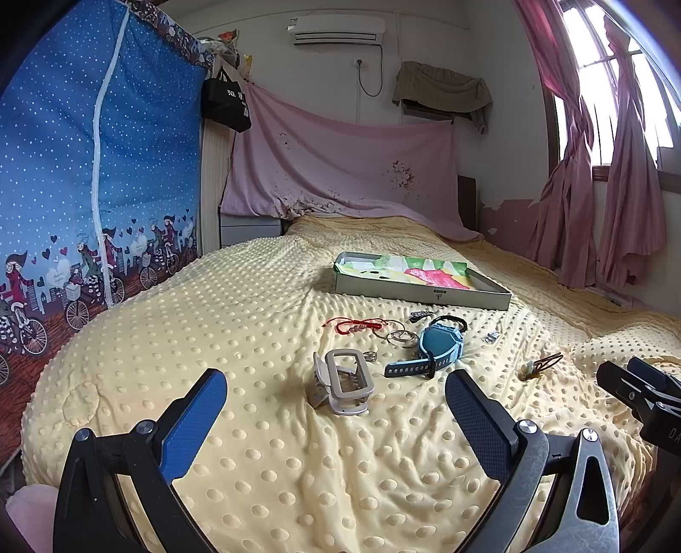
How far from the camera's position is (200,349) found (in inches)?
9.82

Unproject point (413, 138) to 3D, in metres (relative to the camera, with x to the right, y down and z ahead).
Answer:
(0.608, -1.250, 1.730)

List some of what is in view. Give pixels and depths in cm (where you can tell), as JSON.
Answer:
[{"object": "shallow box", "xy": [419, 294], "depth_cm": 43.5}, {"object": "pink sheet", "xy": [341, 170], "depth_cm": 177.5}, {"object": "blue watch", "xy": [434, 347]}, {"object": "blue dotted wardrobe cover", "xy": [85, 192]}, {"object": "yellow dotted blanket", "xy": [256, 306], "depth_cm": 36.5}, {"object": "brown hair tie", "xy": [541, 366]}]

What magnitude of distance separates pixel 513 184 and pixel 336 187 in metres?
1.246

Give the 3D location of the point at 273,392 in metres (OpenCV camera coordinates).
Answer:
(-0.058, 0.089, 0.227)

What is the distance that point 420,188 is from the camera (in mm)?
1810

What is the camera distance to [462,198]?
5.993 feet

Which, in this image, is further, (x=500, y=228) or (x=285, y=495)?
(x=500, y=228)

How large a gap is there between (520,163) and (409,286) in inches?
62.38

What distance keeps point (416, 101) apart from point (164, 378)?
86.94 inches

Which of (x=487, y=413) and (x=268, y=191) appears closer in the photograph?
(x=487, y=413)

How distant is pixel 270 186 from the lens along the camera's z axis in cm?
156.2

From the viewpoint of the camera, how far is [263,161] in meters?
1.597

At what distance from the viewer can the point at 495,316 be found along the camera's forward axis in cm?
39.8

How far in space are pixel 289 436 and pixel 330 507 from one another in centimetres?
7.1

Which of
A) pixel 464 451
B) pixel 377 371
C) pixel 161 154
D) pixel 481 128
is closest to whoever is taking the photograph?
pixel 464 451

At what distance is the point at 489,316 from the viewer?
39.7 centimetres

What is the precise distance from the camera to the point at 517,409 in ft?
0.607
